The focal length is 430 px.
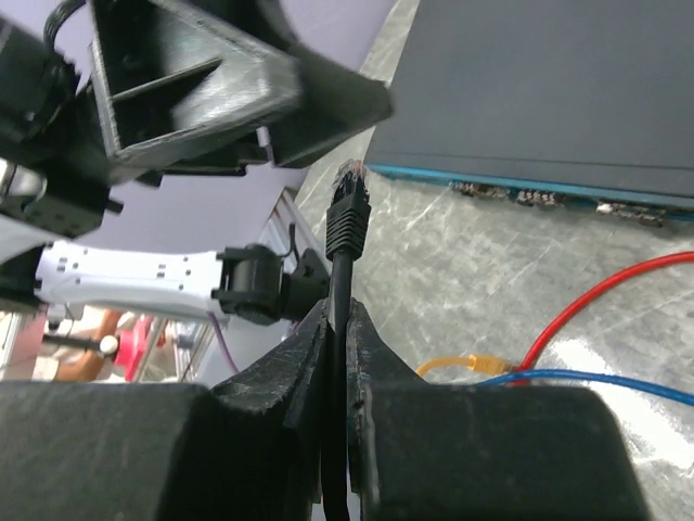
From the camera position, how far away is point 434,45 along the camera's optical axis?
0.461 m

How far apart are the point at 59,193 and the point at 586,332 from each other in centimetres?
35.9

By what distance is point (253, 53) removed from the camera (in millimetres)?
140

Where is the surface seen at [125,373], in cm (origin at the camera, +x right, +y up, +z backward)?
(-65.4, -32.9, -120.3)

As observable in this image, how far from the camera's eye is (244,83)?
14.2cm

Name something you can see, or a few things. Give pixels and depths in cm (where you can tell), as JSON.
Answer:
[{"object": "plug", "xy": [348, 201], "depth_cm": 14.4}, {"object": "black cable", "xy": [338, 276]}]

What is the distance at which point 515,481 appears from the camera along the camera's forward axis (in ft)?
0.096

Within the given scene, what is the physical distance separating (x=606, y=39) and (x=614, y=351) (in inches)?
8.53

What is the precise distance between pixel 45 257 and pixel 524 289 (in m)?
0.492

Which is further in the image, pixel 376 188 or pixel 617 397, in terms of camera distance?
pixel 376 188

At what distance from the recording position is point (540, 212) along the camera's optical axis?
1.164 feet

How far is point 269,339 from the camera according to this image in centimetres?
70.7

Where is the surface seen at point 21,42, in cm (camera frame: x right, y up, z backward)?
(-16.0, 10.3, -20.2)

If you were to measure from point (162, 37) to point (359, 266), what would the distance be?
407 mm

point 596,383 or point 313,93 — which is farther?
point 596,383

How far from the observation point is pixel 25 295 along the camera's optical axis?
0.452 metres

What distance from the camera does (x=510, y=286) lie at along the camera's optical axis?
361 millimetres

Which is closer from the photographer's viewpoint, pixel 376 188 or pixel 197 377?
pixel 376 188
